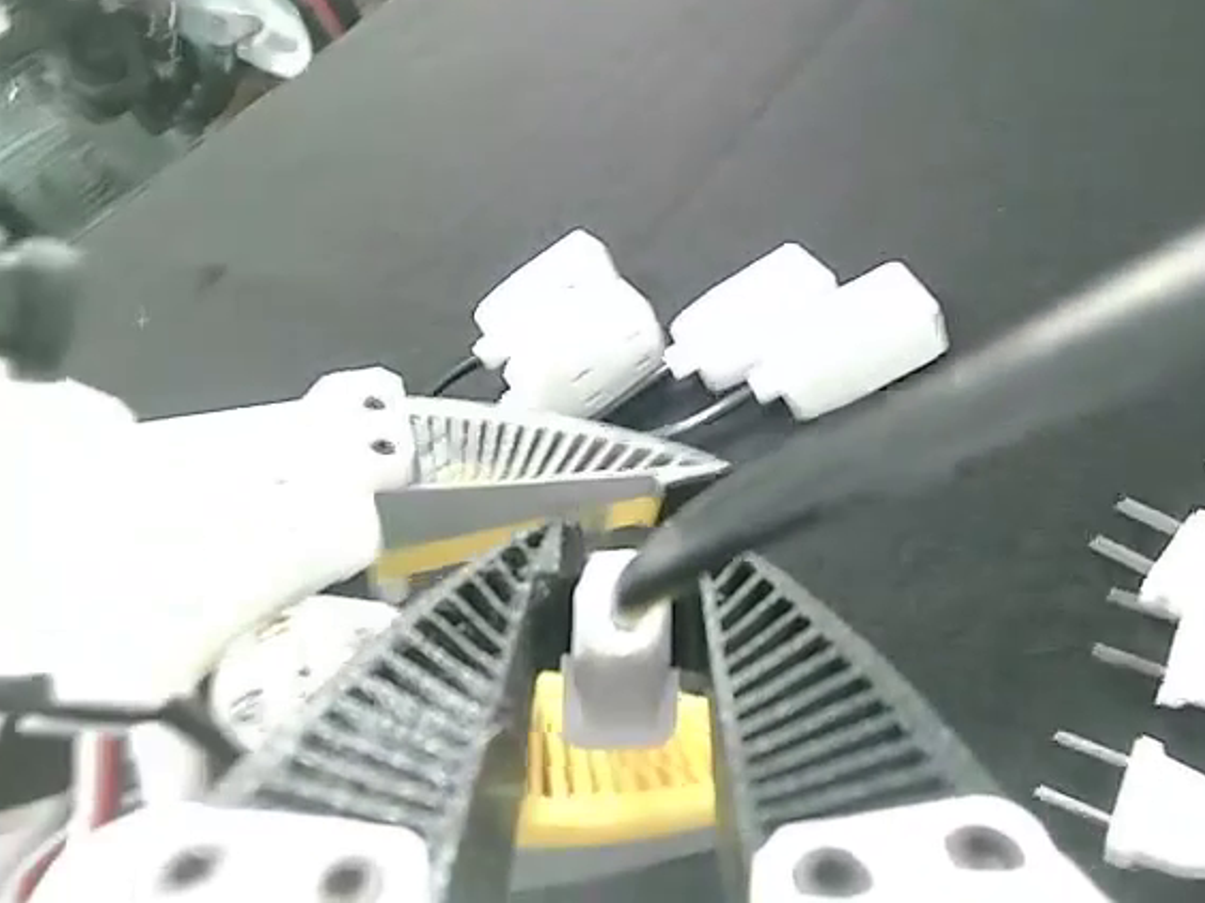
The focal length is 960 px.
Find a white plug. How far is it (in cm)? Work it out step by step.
Position in the image: (618, 673)
Opposite edges: (568, 651), (671, 647)
Span in pixels = sqrt((671 - 568)^2 + (651 - 647)^2) = 103 px
Real span ≈ 1.3 cm
Distance from the camera = focal length * real span / span in pixels = 960 * 1.3 / 103 = 12.1 cm
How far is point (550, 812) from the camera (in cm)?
12.5
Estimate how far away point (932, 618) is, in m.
0.23
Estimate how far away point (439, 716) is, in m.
0.09
